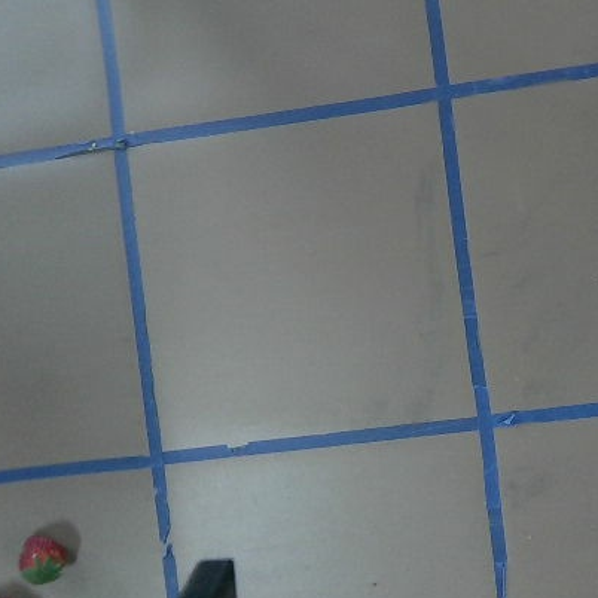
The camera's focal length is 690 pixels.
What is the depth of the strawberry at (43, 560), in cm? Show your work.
Physical size ~ 3.2 cm
Edge pixels: (43, 536), (43, 582)
Apparent size = 582 - 536 = 46 px
Depth = focal length * physical size / apparent size = 690 * 3.2 / 46 = 48.0 cm
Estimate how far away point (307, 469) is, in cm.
50.5
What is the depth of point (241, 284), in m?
0.504
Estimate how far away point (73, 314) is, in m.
0.513
